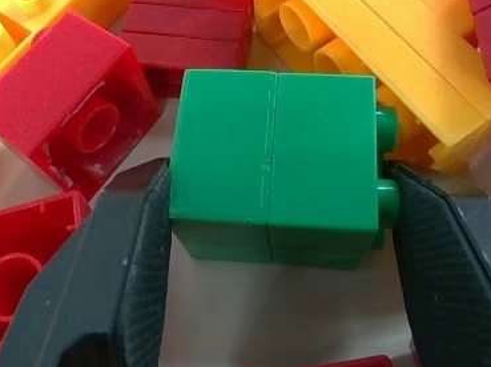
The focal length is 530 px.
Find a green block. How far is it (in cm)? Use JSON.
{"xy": [280, 166], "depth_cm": 9.4}
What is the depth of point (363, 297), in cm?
10.4
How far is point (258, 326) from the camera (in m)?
0.103
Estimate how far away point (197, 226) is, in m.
0.094
